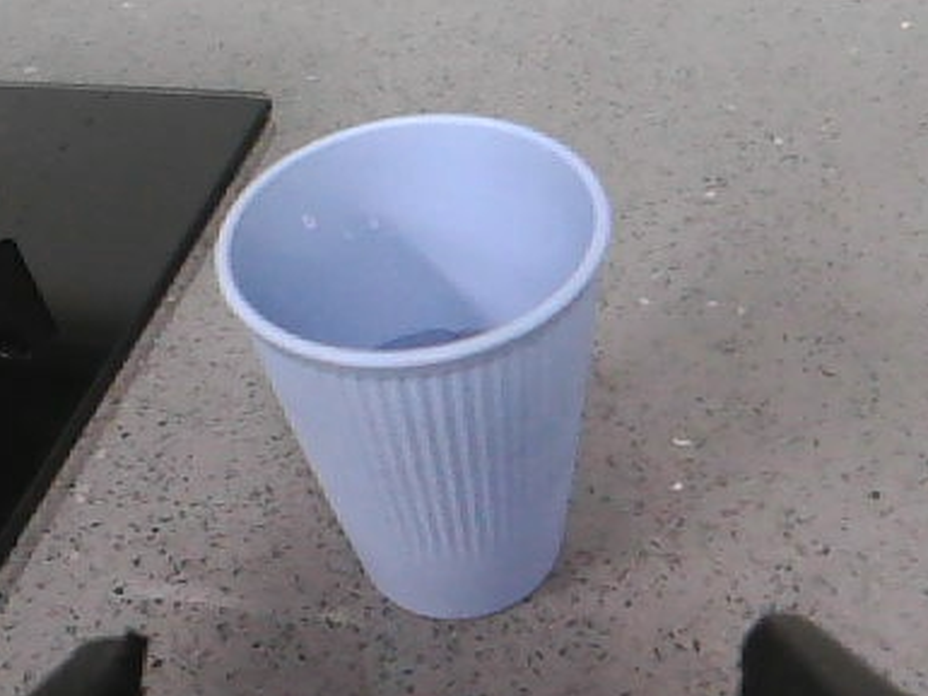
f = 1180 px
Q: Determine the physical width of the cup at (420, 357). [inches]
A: My estimate is 2.8 inches.
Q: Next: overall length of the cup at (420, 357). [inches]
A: About 4.4 inches, I think.
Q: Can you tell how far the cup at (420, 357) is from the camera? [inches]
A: The depth is 8.6 inches.
